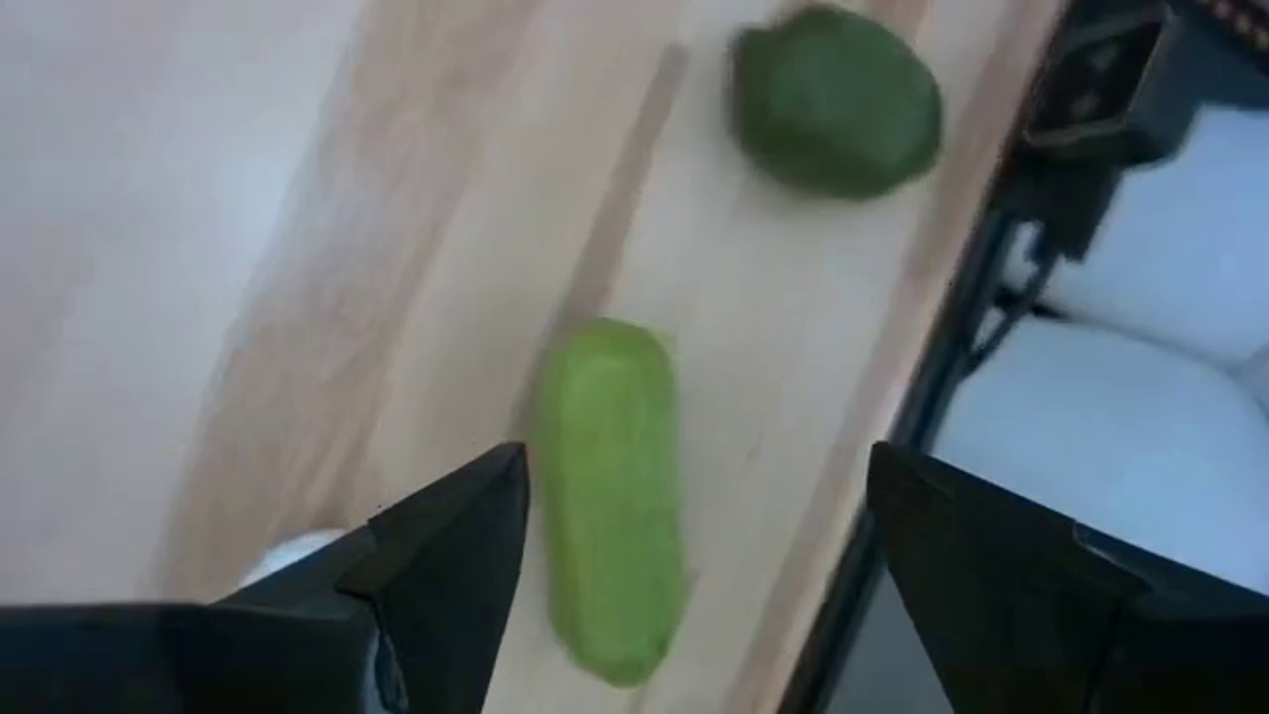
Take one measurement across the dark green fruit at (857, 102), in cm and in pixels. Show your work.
Actual size ~ 6.6 cm
Edges: (730, 102), (940, 102)
Size in pixels = 940 - 730 = 210 px
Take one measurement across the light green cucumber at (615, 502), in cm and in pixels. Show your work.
Actual size ~ 4.3 cm
Edges: (541, 506), (680, 499)
Size in pixels = sqrt((680 - 541)**2 + (506 - 499)**2) = 139 px
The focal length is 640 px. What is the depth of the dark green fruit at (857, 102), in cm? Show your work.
Depth = focal length * actual size / size in pixels = 640 * 6.6 / 210 = 20.1 cm
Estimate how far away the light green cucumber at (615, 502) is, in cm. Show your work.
Depth = focal length * actual size / size in pixels = 640 * 4.3 / 139 = 19.8 cm
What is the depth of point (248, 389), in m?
0.200
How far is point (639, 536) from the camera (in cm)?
19.5
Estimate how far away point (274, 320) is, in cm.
19.9
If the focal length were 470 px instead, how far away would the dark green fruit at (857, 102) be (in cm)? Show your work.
Depth = focal length * actual size / size in pixels = 470 * 6.6 / 210 = 14.8 cm
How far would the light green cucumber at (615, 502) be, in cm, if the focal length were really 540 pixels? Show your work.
Depth = focal length * actual size / size in pixels = 540 * 4.3 / 139 = 16.7 cm
